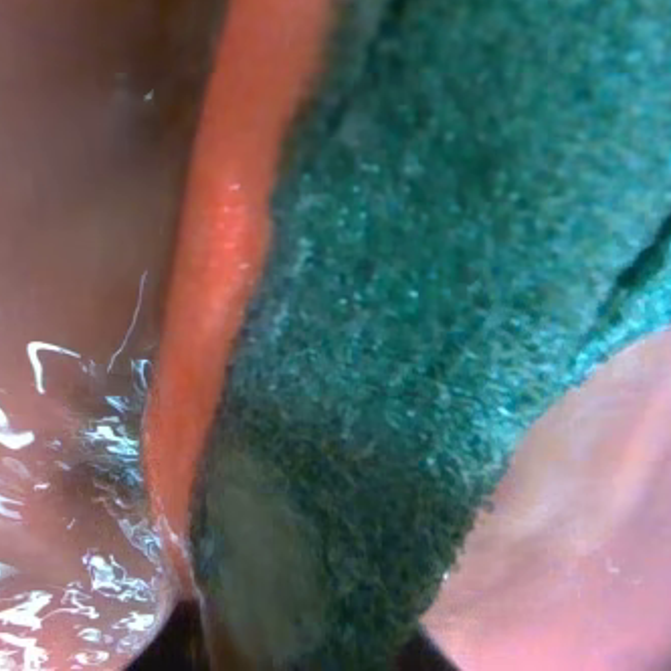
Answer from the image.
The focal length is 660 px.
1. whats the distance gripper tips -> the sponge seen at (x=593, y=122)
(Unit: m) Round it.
0.07 m
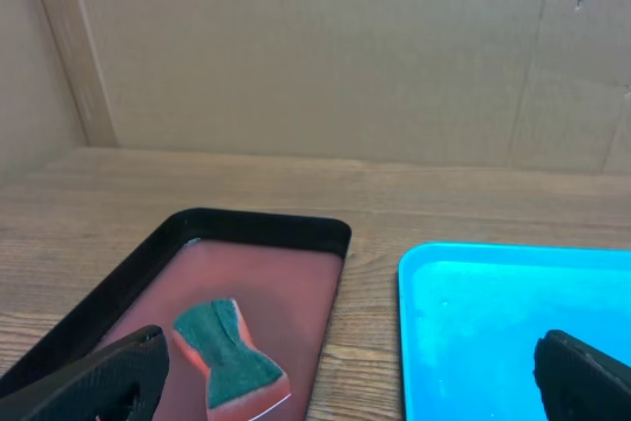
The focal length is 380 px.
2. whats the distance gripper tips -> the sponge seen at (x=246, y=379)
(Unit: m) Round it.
0.17 m
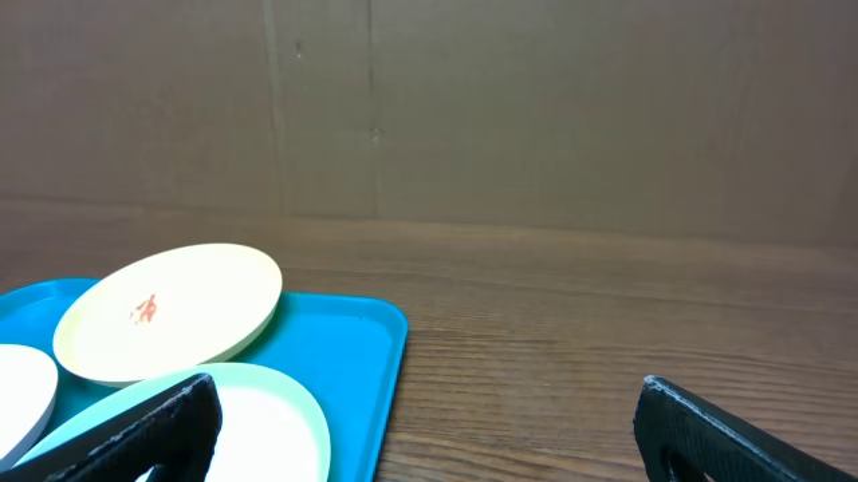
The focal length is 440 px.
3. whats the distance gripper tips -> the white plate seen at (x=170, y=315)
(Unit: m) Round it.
0.40 m
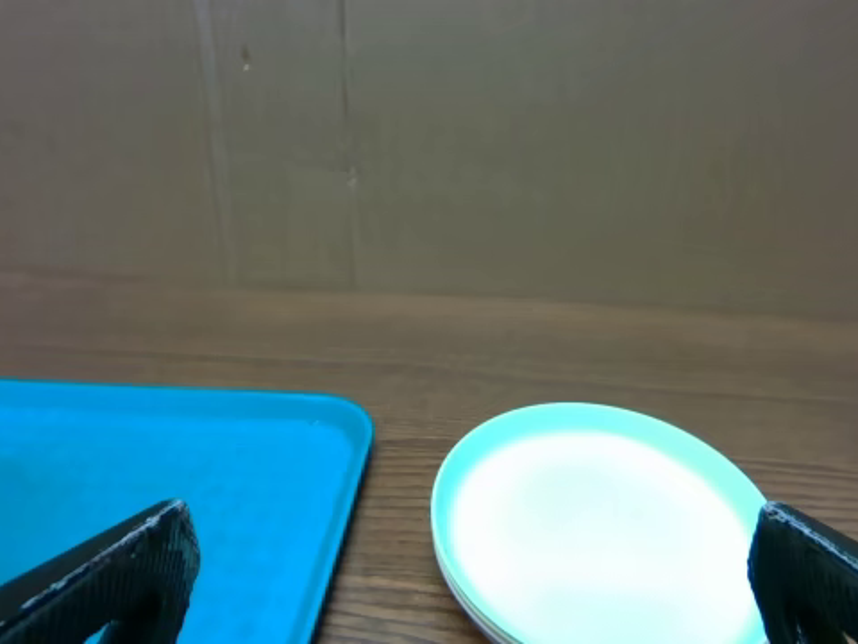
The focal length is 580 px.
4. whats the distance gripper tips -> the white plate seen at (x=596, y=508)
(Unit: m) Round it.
0.26 m
